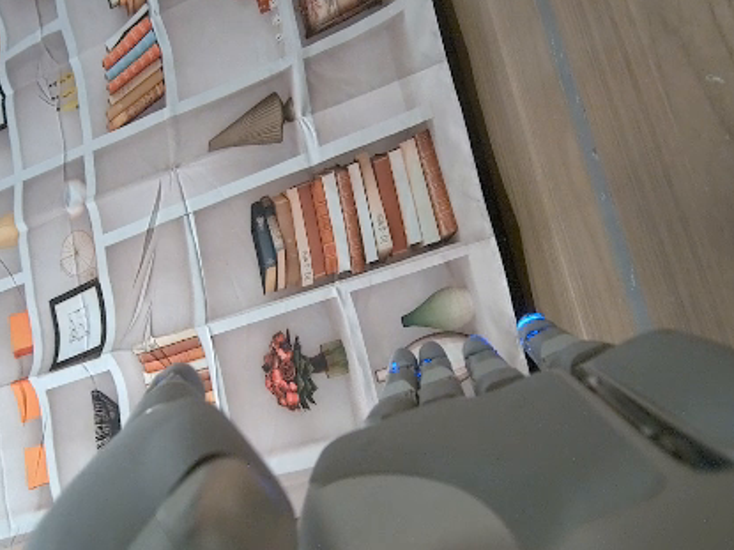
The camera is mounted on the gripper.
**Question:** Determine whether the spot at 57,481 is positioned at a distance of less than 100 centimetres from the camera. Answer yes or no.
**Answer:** yes

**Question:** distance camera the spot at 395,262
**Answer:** Looking through the camera, the spot at 395,262 is about 47.8 centimetres away.

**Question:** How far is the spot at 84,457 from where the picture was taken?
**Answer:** From the viewpoint of this photo, the spot at 84,457 is 53.0 centimetres away.

